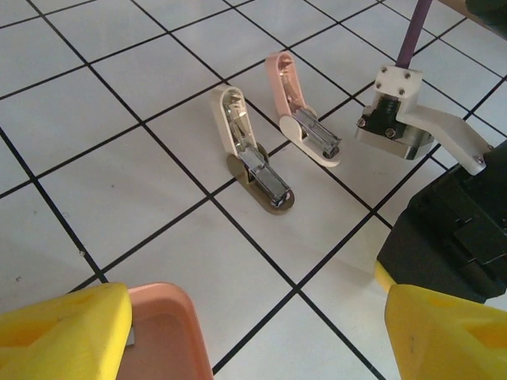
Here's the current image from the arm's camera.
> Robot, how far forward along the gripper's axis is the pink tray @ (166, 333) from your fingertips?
8 cm
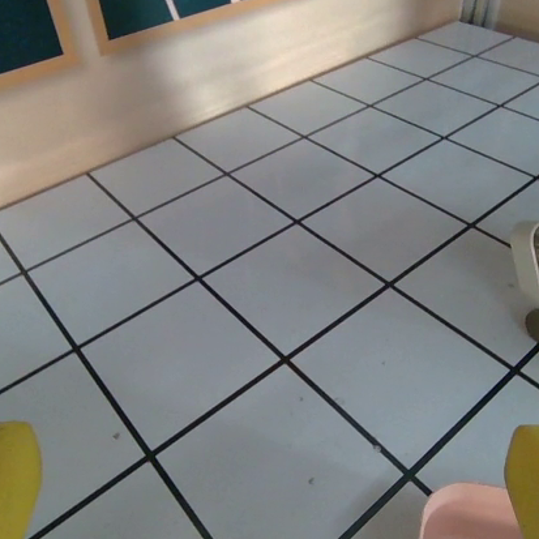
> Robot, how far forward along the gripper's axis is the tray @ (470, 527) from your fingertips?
9 cm
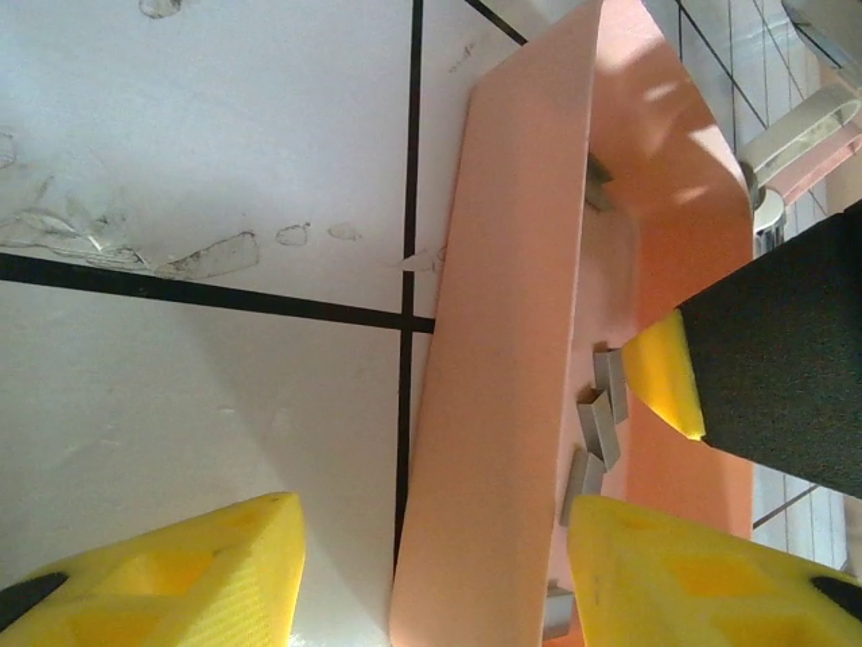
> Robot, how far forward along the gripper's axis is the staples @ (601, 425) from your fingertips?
8 cm
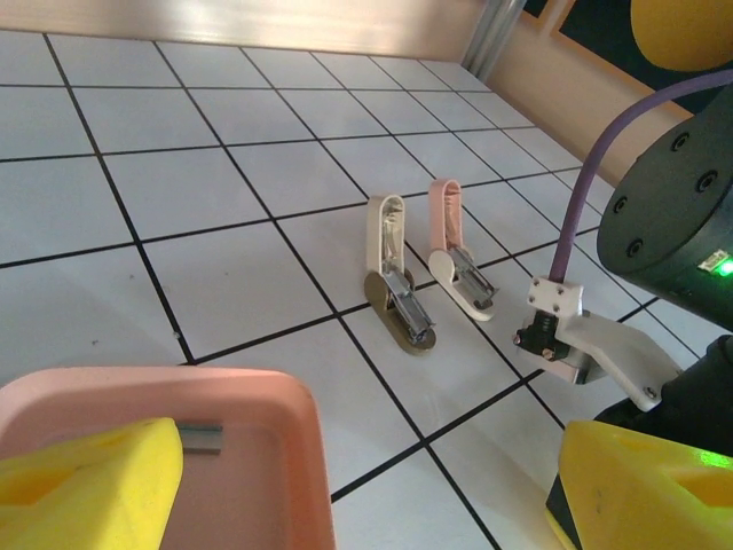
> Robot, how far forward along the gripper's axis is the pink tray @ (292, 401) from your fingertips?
10 cm
